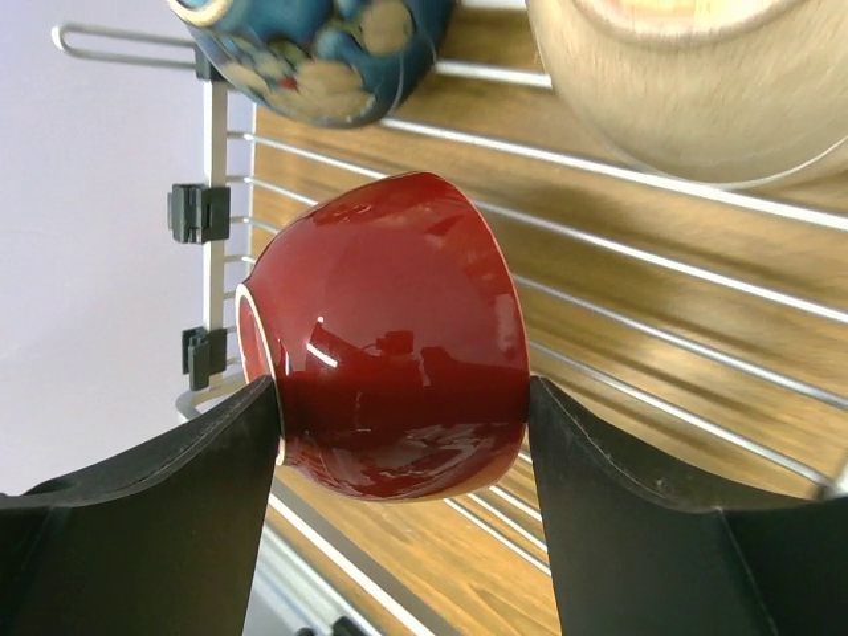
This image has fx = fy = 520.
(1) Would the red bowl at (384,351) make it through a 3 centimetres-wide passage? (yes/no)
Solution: No.
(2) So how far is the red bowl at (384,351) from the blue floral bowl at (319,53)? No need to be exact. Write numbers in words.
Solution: Twelve centimetres.
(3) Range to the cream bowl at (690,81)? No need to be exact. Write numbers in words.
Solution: Ten centimetres.
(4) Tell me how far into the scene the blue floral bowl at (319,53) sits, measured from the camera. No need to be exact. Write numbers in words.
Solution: Eighteen centimetres.
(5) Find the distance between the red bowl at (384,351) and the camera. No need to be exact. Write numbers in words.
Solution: Thirteen centimetres.
